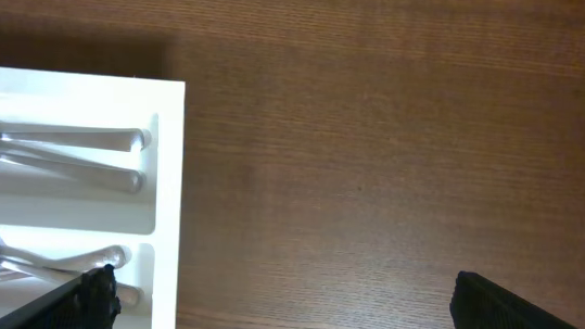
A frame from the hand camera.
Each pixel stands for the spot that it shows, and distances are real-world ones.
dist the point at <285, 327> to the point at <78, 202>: 8.6 inches
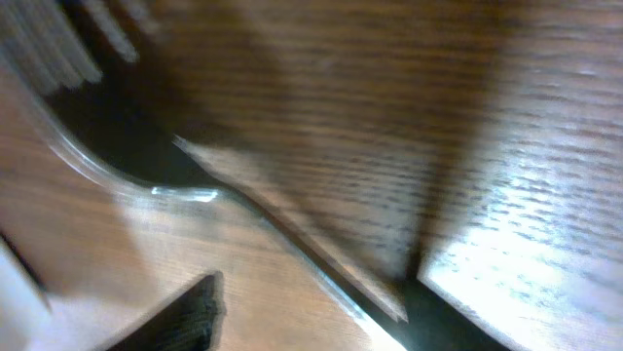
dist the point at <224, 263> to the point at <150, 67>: 2.8 inches
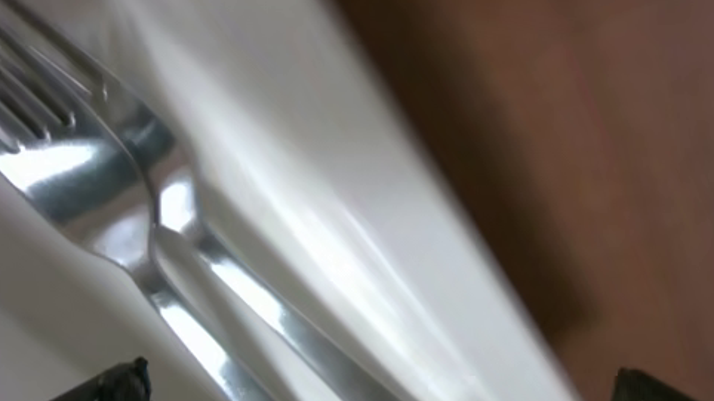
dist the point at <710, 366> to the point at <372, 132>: 8.8 inches
